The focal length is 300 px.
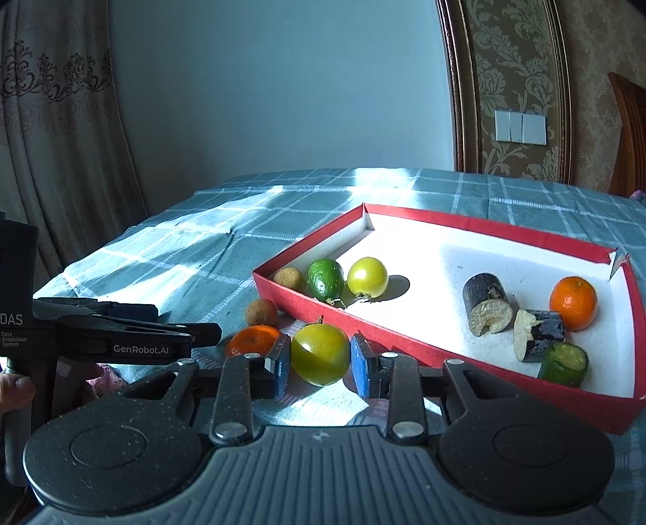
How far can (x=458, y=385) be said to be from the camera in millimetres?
72

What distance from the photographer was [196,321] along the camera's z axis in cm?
26.6

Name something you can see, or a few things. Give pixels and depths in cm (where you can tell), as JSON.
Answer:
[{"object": "round yellow-green fruit", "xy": [321, 355], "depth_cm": 13.2}, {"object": "red box", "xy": [585, 408]}, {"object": "brown fruit", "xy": [288, 280]}, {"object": "mandarin", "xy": [573, 309], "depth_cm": 16.2}, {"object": "green fruit", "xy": [324, 278], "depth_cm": 24.8}]

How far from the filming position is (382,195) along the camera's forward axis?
1.652ft

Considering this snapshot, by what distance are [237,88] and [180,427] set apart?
1056 mm

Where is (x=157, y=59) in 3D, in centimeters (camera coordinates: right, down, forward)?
(-62.0, -80.0, 81.6)

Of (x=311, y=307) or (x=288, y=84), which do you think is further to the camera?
(x=288, y=84)

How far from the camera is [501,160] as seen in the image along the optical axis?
72.0cm

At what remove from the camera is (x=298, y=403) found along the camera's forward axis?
0.580ft

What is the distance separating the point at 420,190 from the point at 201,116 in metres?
0.844

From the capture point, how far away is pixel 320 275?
251mm

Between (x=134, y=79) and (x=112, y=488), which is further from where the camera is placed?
(x=134, y=79)

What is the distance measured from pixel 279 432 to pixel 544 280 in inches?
11.14

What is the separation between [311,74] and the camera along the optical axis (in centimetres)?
78.7

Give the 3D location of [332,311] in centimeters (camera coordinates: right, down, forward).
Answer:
(0.8, 2.8, 20.0)

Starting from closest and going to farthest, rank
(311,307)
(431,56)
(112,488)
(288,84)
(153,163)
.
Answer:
(112,488) → (311,307) → (431,56) → (288,84) → (153,163)

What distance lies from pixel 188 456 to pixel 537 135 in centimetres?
98.6

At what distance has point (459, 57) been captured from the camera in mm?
600
